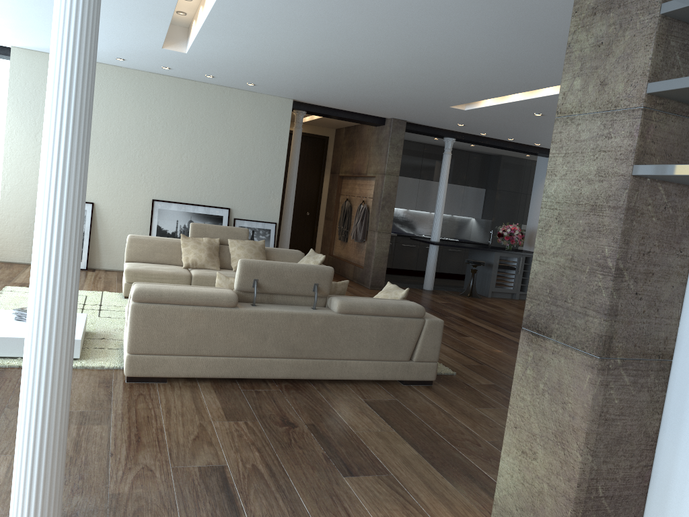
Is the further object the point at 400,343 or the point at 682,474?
the point at 400,343

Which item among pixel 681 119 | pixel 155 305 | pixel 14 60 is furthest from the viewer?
pixel 14 60

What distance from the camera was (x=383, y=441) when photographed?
12.6 feet

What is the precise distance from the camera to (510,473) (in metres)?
2.86

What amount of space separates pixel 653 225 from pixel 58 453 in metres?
2.56

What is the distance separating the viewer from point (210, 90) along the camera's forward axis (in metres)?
9.15

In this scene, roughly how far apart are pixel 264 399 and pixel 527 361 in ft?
7.07

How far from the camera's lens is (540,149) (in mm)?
11743

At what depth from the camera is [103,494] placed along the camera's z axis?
2.79m

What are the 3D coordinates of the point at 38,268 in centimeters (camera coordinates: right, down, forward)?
(-116, 4, 226)

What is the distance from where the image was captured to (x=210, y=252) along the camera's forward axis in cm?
774

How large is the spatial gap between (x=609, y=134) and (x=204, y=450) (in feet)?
8.64

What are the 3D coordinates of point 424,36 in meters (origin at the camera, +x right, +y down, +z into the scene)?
(0.70, -1.94, 5.21)

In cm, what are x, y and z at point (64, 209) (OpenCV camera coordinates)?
(-105, -19, 225)

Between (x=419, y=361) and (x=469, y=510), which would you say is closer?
(x=469, y=510)

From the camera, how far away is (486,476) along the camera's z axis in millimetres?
3524

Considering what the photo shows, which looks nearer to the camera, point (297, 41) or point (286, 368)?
point (286, 368)

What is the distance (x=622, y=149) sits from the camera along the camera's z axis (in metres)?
2.39

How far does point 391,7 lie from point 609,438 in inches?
136

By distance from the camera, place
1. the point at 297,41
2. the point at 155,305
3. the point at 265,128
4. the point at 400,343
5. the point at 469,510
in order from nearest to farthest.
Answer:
the point at 469,510, the point at 155,305, the point at 400,343, the point at 297,41, the point at 265,128

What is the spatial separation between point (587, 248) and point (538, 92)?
511 cm

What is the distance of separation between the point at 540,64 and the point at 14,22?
5.74 metres

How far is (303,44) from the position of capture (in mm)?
6009
